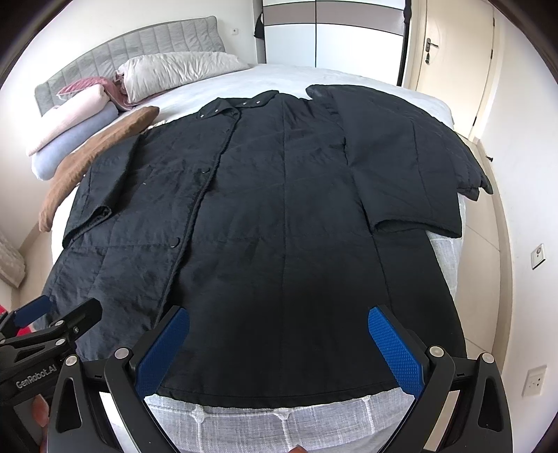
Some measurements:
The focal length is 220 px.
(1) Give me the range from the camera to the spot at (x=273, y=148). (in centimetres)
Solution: 36.8 centimetres
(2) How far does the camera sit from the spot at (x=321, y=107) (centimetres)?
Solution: 44.7 centimetres
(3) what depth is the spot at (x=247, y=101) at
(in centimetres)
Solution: 51.9 centimetres
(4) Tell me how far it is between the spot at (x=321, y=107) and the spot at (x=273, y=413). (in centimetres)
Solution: 57.6 centimetres
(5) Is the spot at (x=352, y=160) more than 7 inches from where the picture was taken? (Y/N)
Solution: Y
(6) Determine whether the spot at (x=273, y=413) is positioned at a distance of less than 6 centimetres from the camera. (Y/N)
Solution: N
